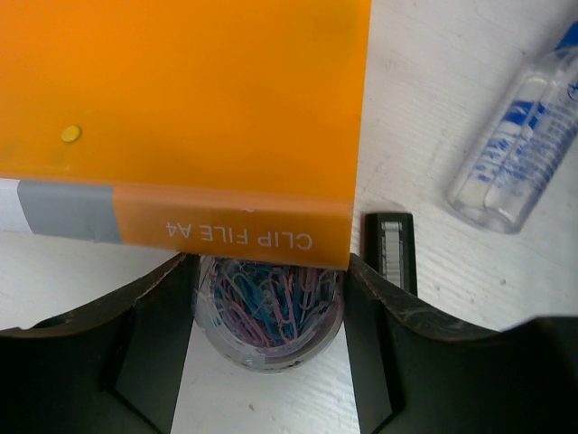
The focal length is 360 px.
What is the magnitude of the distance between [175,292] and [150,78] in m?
0.078

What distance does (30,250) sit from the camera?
188 millimetres

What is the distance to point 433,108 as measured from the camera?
187 mm

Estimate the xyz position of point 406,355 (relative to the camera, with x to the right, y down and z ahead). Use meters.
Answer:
(0.024, 0.027, 0.069)

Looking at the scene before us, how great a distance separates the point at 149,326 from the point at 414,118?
163mm

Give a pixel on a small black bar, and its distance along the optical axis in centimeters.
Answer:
(390, 249), 17.2 centimeters

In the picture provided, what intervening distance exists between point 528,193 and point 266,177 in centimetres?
12.6

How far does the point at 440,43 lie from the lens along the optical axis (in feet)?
0.616

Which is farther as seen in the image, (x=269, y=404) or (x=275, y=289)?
(x=269, y=404)

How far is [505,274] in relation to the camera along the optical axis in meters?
0.183

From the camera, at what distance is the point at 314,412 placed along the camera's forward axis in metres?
0.182

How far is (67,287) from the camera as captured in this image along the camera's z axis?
0.613ft

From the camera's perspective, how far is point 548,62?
0.172 meters

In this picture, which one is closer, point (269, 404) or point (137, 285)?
point (137, 285)

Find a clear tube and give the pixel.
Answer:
(515,154)

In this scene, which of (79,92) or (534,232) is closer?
(79,92)

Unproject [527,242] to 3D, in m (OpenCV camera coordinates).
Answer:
(0.128, 0.012, 0.183)

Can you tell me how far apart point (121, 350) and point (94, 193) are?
61mm

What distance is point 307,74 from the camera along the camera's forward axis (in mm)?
123
